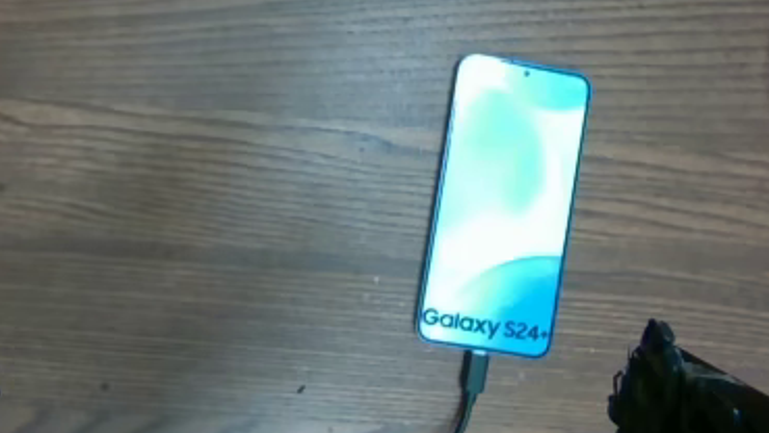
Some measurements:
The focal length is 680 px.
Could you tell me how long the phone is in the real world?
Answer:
Roughly 0.157 m.
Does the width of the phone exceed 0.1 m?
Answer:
Nope.
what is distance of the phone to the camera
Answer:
Roughly 0.369 m.
